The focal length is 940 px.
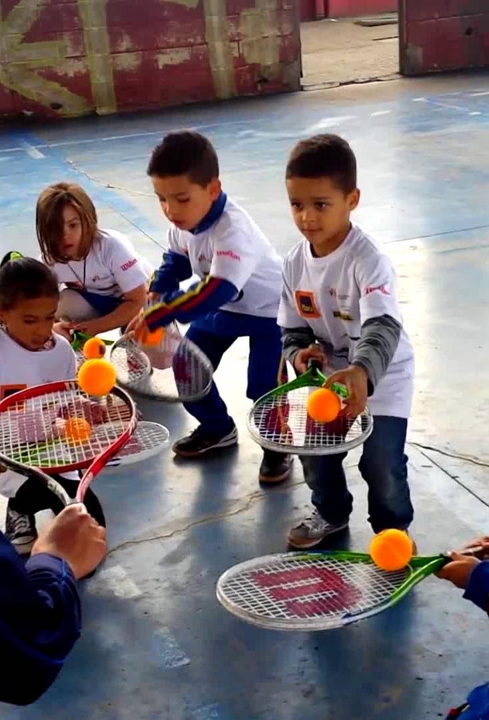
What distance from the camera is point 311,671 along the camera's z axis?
241cm

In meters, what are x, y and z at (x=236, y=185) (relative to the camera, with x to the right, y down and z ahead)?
(-0.07, -1.41, 7.58)

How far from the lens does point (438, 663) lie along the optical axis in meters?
2.39

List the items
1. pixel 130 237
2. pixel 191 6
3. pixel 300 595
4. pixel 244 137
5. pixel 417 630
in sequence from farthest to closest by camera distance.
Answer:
pixel 191 6
pixel 244 137
pixel 130 237
pixel 417 630
pixel 300 595

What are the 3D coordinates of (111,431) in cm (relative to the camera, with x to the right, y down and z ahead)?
(-37, 20, 258)

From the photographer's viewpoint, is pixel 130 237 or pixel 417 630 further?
pixel 130 237

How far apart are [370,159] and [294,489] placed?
5.29m

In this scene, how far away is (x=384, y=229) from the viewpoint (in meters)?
6.14

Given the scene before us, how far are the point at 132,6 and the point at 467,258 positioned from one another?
7.33m

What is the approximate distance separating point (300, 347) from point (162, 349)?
74cm

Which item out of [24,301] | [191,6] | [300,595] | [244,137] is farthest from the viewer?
[191,6]

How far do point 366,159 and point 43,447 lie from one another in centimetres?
606

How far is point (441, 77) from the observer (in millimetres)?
12008

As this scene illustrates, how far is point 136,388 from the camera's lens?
129 inches

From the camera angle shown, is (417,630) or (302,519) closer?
(417,630)

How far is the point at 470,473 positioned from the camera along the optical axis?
324 centimetres

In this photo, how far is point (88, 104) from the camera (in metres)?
11.4

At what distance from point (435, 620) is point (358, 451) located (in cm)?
100

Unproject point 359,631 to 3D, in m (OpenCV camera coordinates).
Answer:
(0.31, 0.74, 2.55)

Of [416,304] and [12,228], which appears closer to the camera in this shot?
[416,304]

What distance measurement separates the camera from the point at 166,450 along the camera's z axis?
3697mm

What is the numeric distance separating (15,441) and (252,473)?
114cm

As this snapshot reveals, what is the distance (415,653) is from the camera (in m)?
2.44
